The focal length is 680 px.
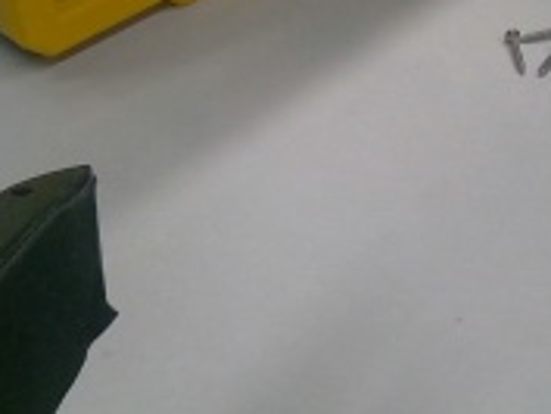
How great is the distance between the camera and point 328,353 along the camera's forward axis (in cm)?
19.9

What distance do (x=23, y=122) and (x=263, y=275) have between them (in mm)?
112

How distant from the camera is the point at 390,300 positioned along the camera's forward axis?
0.694ft

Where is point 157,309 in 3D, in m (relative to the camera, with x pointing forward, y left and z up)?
(0.207, 0.035, -0.031)

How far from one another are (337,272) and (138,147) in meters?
0.088

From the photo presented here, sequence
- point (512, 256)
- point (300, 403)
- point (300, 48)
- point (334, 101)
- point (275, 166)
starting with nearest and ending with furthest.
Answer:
point (300, 403)
point (512, 256)
point (275, 166)
point (334, 101)
point (300, 48)

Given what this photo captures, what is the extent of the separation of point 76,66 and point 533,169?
18.5 cm

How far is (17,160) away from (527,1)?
244 mm

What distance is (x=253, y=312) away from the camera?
0.207m

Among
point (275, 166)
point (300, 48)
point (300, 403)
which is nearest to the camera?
point (300, 403)

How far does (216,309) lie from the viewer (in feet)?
0.681

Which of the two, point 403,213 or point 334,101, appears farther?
point 334,101

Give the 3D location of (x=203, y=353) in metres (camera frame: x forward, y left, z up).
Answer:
(0.198, 0.020, -0.042)

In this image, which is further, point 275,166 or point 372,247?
point 275,166

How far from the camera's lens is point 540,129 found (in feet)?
0.869

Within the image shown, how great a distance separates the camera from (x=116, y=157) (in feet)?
0.810

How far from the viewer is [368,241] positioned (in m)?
0.226

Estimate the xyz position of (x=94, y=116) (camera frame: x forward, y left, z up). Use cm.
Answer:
(25.9, 6.8, 3.4)

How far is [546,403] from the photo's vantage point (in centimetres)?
19.2

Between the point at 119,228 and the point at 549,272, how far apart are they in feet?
0.470

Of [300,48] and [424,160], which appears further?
[300,48]

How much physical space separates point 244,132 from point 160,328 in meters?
0.087

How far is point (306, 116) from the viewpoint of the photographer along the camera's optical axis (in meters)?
0.264
